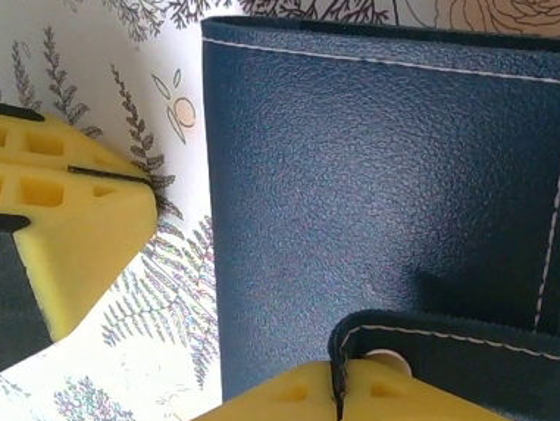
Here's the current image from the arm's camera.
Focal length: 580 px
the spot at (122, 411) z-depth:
21.6 centimetres
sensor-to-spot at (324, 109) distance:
9.7 centimetres
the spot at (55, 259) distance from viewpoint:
13.3 centimetres
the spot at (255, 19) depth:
10.5 centimetres
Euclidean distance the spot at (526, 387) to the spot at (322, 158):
5.0 centimetres
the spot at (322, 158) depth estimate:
10.1 centimetres
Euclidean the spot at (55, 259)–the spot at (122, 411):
10.3 centimetres
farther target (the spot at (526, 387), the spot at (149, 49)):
the spot at (149, 49)
